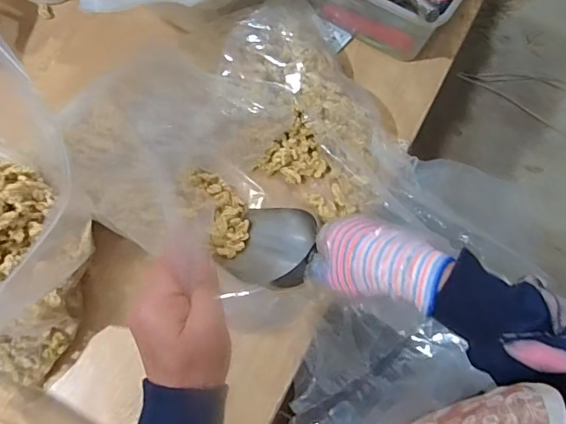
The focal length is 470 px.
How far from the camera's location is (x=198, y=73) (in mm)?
590

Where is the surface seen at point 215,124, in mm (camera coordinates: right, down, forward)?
(-89, -119, 608)

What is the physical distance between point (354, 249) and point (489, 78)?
4.313 feet

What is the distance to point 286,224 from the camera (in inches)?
22.44

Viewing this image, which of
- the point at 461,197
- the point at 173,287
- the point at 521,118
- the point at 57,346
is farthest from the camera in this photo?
the point at 521,118

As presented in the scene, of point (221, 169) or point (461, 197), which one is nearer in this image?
point (461, 197)

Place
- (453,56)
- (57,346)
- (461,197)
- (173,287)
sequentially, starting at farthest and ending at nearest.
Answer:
(453,56) → (57,346) → (461,197) → (173,287)

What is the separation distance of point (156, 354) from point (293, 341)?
27.2 centimetres

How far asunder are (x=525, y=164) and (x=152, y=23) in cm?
122.2

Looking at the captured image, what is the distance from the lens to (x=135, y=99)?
0.58 m

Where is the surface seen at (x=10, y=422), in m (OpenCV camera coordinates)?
(-0.294, 0.220, 0.548)

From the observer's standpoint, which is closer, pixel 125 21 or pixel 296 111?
pixel 296 111

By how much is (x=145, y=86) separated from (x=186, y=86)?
0.05 meters

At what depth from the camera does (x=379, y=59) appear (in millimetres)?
677

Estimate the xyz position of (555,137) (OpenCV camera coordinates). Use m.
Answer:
(0.840, -0.240, 1.429)

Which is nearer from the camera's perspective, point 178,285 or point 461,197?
point 178,285

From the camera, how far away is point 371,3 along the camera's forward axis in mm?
588

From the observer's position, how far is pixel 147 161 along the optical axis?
59.5 cm

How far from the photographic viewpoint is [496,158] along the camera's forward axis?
144.9 centimetres

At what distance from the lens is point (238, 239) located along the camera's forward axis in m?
0.58

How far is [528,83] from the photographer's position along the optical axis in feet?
4.74

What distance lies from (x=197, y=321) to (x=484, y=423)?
17.5 centimetres

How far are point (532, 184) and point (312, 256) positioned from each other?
1120mm
